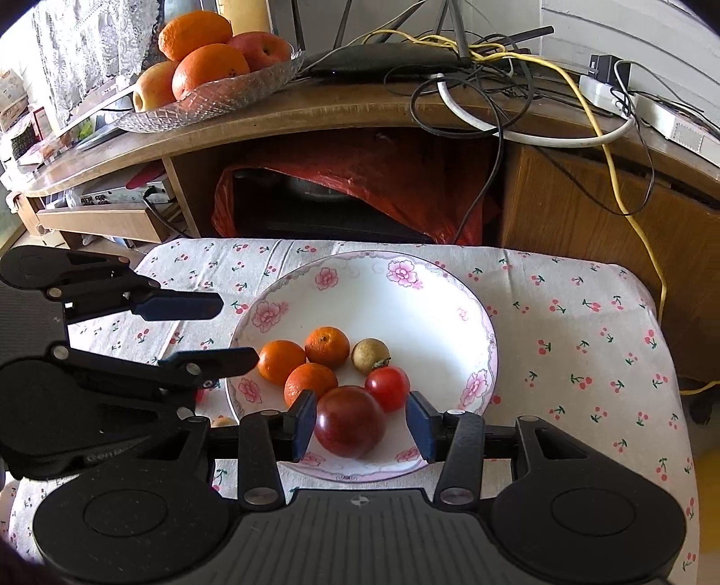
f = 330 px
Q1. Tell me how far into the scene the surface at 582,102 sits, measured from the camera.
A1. 182 mm

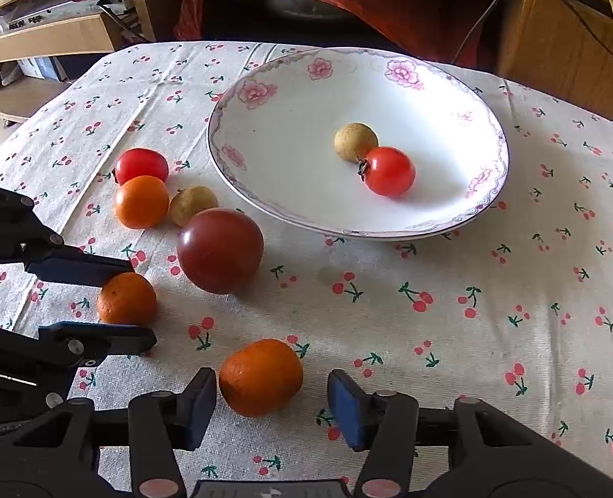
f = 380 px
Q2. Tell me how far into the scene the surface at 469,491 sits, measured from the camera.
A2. 48 mm

